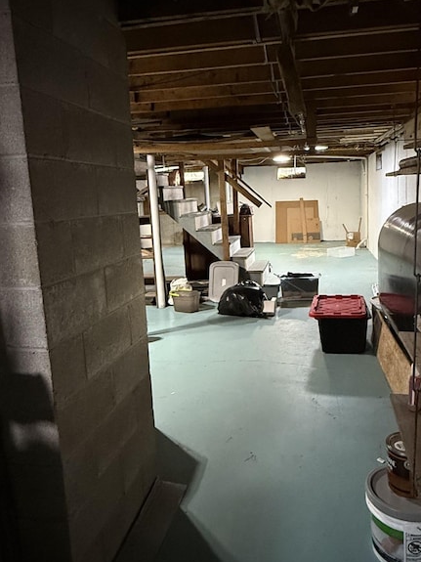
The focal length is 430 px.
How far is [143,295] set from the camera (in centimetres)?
202

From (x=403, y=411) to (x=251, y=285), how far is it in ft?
12.3

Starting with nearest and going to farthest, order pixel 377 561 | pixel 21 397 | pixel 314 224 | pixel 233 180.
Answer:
1. pixel 21 397
2. pixel 377 561
3. pixel 233 180
4. pixel 314 224

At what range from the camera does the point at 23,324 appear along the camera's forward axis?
1.33 m

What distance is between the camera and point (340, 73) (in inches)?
101

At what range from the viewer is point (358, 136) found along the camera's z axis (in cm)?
599

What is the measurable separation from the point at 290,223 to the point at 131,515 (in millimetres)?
9406

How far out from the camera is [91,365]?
157 centimetres

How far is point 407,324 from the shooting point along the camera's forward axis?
265 cm

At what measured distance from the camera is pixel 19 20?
1.20m

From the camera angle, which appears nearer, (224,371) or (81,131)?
(81,131)

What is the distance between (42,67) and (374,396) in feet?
8.77

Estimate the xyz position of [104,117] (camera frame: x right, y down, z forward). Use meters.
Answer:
(-0.41, -0.64, 1.68)

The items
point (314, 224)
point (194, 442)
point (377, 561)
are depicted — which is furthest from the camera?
point (314, 224)

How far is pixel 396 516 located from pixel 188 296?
3837mm

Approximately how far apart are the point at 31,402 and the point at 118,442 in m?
0.52

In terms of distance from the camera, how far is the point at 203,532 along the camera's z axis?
6.27ft

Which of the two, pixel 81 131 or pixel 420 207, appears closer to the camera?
pixel 81 131

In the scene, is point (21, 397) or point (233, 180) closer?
point (21, 397)

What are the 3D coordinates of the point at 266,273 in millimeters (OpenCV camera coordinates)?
(786, -115, 5964)

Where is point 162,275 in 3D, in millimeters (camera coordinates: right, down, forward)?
(-585, -81, 5424)

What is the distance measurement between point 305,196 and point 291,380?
816 cm

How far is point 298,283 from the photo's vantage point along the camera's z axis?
5337 mm
